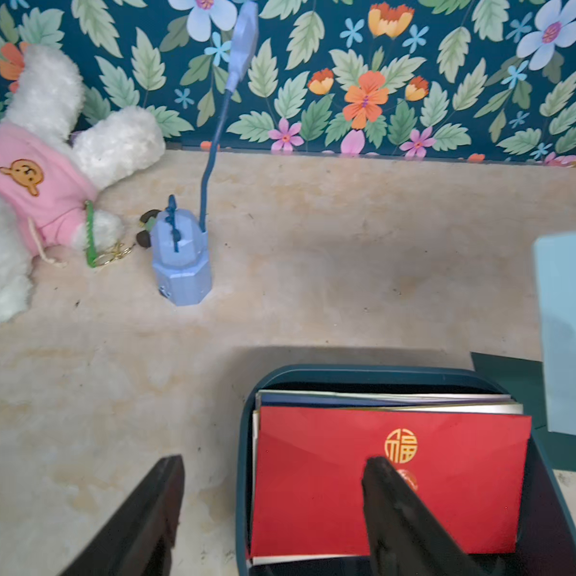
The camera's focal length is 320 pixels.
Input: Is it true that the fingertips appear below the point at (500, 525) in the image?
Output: No.
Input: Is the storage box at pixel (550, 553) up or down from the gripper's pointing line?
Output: Down.
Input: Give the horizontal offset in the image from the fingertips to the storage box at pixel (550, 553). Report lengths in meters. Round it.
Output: 0.18 meters right.
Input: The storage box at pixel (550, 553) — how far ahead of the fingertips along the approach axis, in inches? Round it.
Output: 2 inches.
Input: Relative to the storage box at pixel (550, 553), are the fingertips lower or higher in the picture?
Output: Higher.
